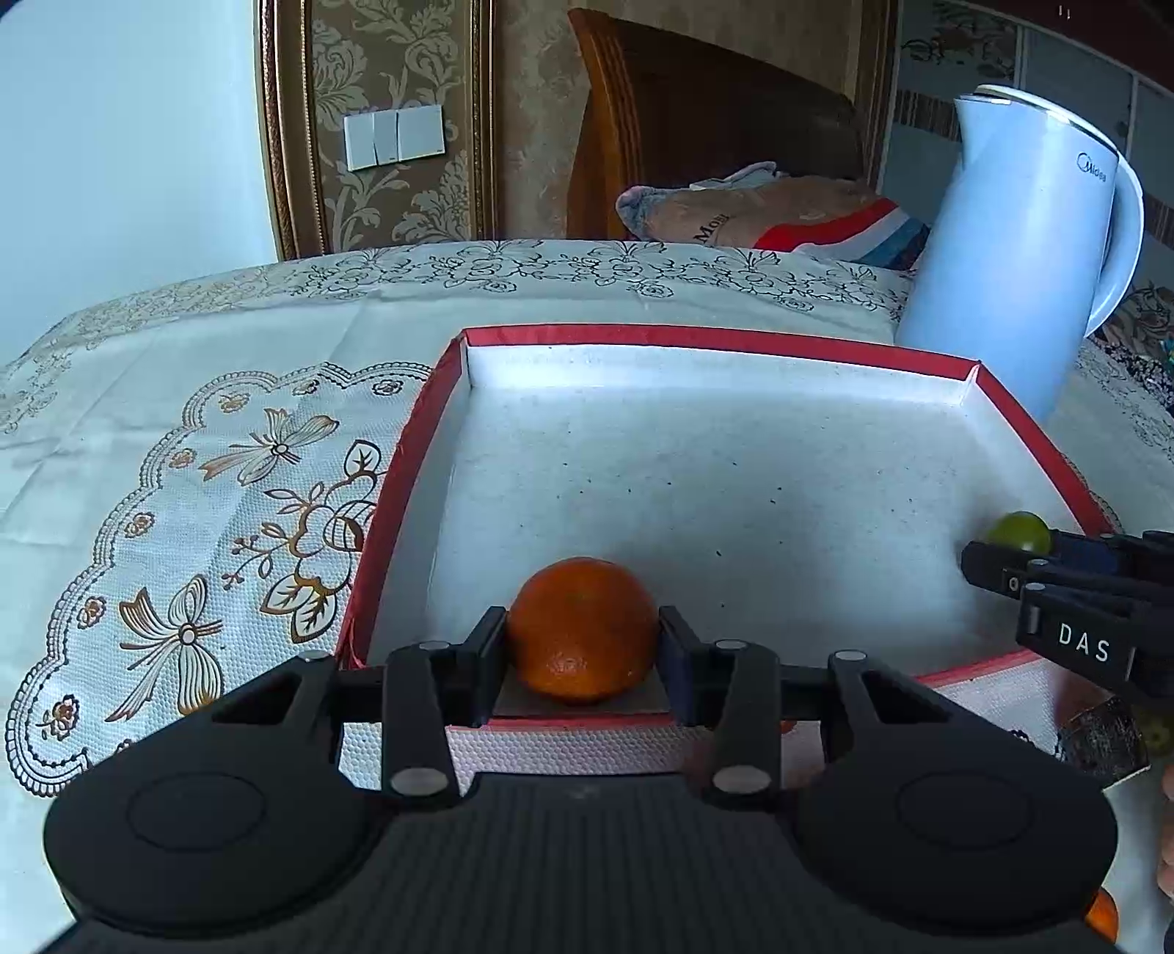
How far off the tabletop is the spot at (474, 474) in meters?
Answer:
0.000 meters
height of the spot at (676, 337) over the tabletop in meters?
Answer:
0.032 meters
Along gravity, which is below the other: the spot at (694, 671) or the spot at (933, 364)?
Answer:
the spot at (933, 364)
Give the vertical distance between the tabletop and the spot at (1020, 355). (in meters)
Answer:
0.049 meters
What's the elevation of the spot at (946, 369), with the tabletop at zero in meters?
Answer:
0.032 meters
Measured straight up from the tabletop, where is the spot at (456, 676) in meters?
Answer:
0.056 meters
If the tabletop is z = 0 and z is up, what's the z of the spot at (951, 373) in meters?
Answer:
0.029 meters
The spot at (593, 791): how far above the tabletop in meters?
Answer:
0.091 meters
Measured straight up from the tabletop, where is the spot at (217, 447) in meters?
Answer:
0.000 meters
